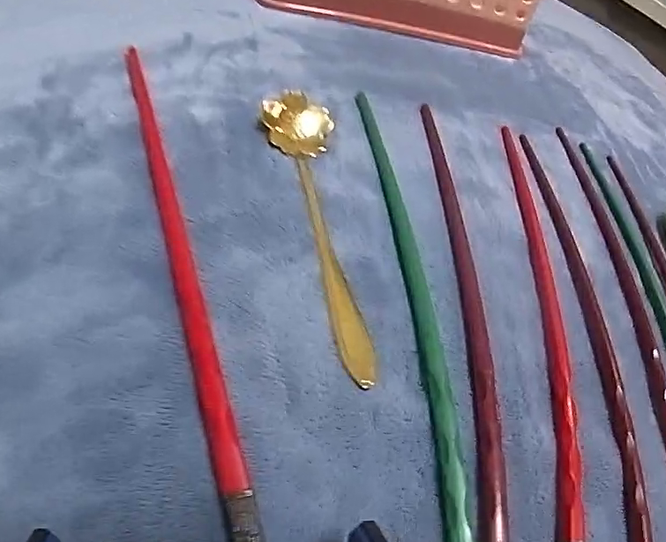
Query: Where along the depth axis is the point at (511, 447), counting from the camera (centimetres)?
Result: The point at (511, 447) sits about 15.9 centimetres away.
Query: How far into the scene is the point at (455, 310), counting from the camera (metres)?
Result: Depth: 0.184 metres.
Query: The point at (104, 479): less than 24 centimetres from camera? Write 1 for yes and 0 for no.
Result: 1
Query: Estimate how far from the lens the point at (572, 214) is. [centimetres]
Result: Maybe 24.5 centimetres.
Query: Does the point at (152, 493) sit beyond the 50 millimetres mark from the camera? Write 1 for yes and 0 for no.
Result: 1
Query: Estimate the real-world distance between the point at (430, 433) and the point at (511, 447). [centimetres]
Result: Roughly 2.9 centimetres.
